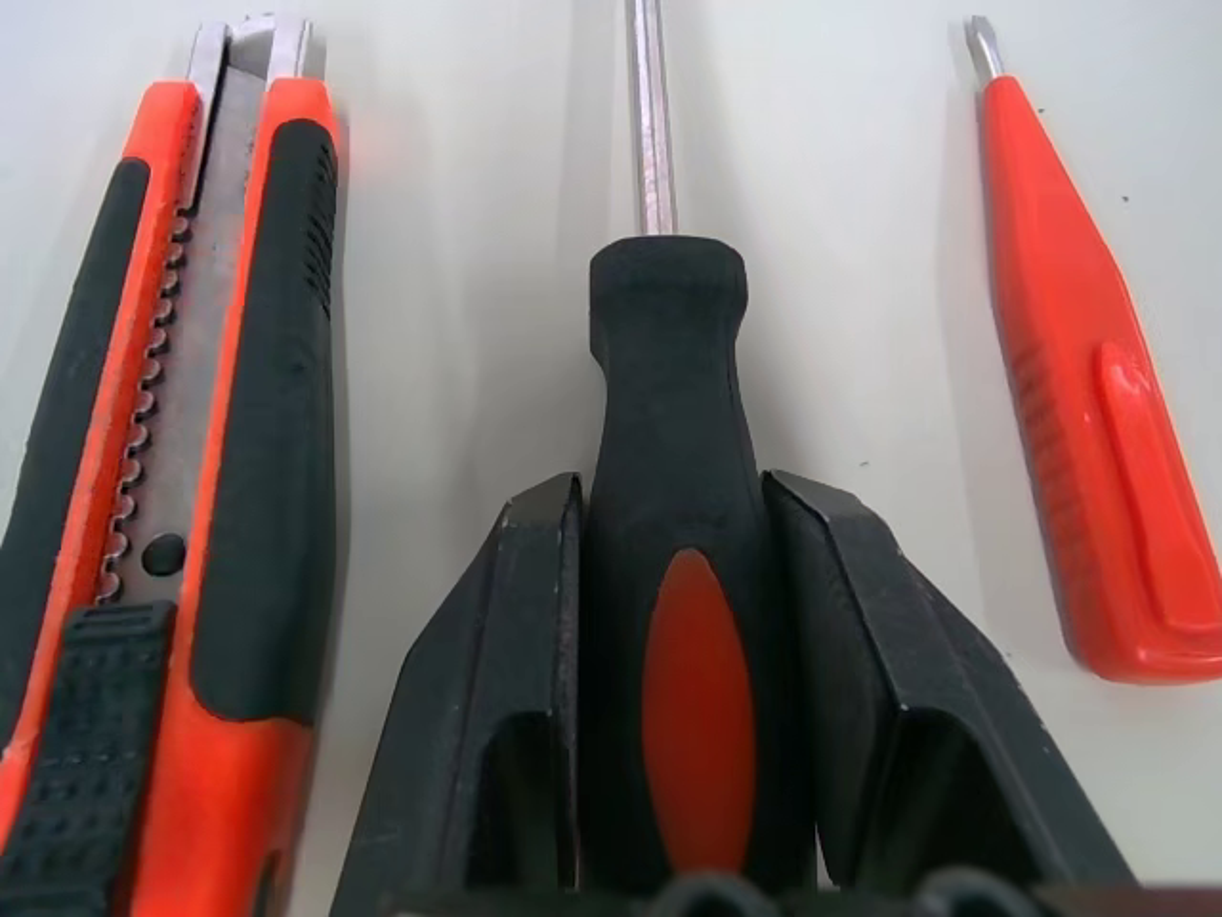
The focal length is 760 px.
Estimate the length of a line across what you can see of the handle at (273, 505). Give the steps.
Physical size ≈ 1.5 cm
Edge pixels: (198, 493), (333, 515)
Size in the image = √((333 − 198)² + (515 − 493)²) = 137 px
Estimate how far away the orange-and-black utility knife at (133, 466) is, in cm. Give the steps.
Physical size ≈ 3.6 cm
Edge pixels: (22, 465), (333, 468)
Size in the image = √((333 − 22)² + (468 − 465)²) = 311 px
Distance from the camera = focal length × physical size / size in the image = 760 × 3.6 / 311 = 8.8 cm
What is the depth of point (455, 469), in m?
0.106
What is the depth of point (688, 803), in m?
0.070
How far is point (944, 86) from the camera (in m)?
0.141
